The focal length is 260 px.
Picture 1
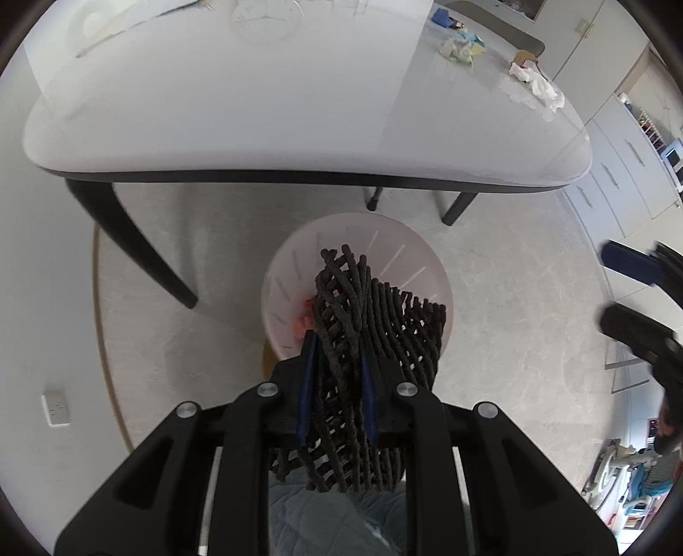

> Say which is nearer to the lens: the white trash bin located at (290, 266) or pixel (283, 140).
Pixel (283, 140)
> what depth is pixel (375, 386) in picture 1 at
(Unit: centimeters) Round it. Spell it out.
Eight centimetres
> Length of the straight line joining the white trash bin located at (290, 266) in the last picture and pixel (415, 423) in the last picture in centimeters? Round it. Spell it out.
Thirty-three centimetres
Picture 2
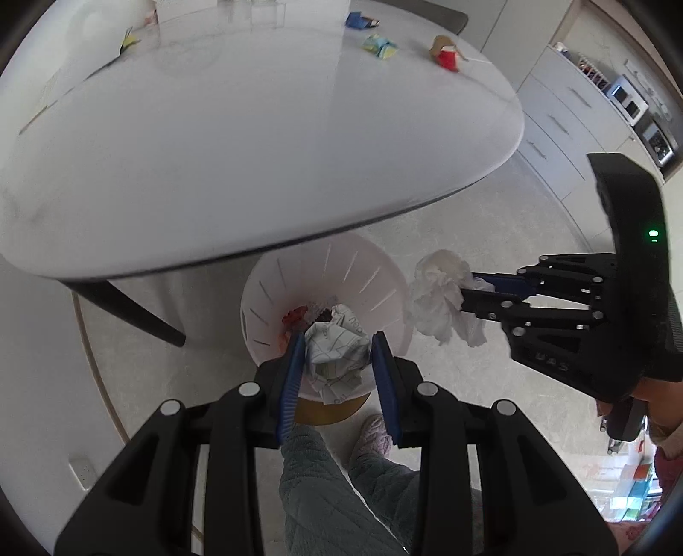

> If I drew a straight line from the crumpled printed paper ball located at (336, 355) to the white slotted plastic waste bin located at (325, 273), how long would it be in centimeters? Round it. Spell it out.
Forty centimetres
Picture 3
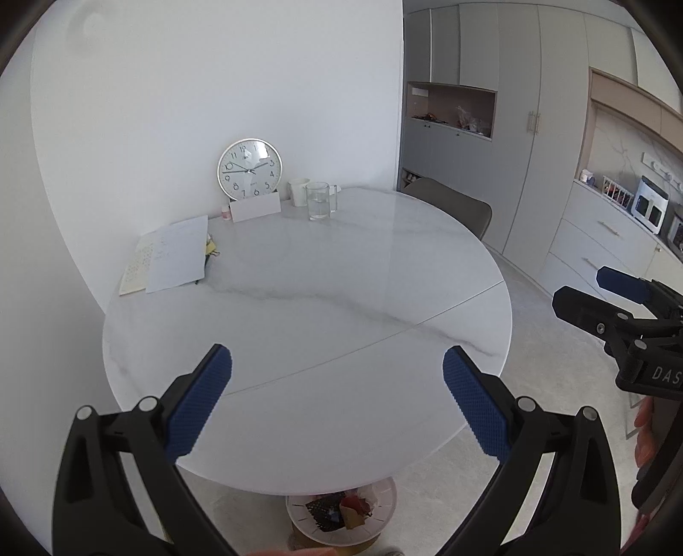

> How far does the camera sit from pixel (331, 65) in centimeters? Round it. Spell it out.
Eighty-two centimetres
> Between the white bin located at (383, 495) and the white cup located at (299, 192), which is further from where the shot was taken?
The white cup
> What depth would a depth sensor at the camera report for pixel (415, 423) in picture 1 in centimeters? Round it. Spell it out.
Six centimetres
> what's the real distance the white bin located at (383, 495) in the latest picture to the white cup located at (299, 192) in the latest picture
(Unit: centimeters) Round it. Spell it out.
One hundred five centimetres
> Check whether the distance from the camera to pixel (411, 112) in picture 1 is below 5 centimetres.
Nope
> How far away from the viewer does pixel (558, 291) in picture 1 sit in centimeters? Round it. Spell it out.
One hundred six centimetres
